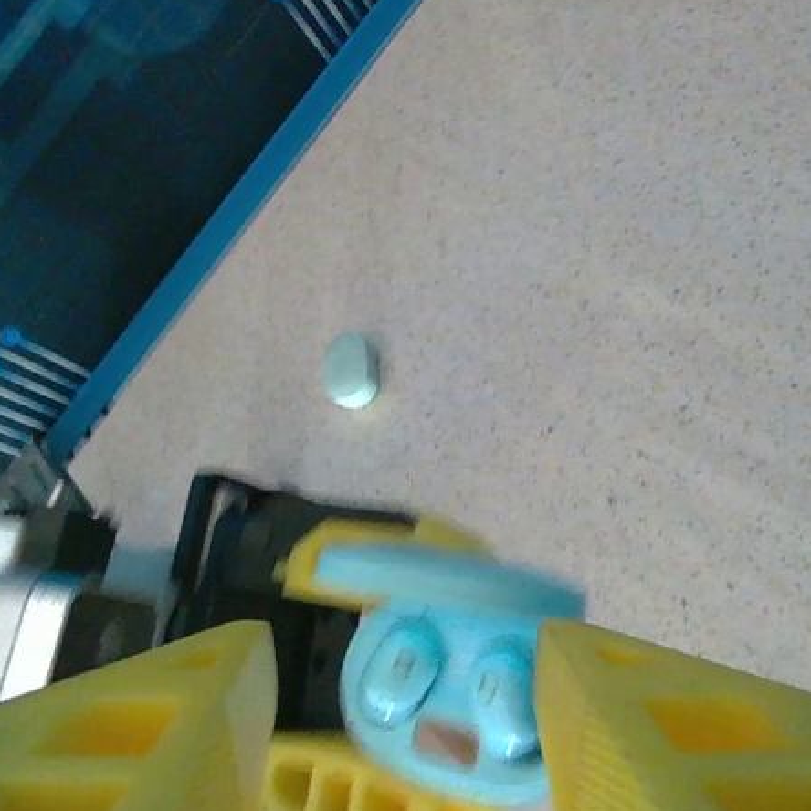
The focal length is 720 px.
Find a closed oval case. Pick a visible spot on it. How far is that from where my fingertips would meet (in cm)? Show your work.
Where the fingertips would meet: pixel (404, 656), depth ≈ 9.3 cm
Closed oval case: pixel (351, 371), depth ≈ 55.2 cm
Ahead = object depth - fingertip depth = 55.2 - 9.3 = 45.9 cm
Right of the fingertips ≈ -3.4 cm
Down from the fingertips ≈ -4.9 cm
Distance = √(ahead² + right² + down²) = √(45.9² + (-3.4)² + (-4.9)²) = 46.3 cm
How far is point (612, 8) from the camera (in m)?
0.60
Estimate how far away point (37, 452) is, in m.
0.74
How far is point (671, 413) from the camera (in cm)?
44.9
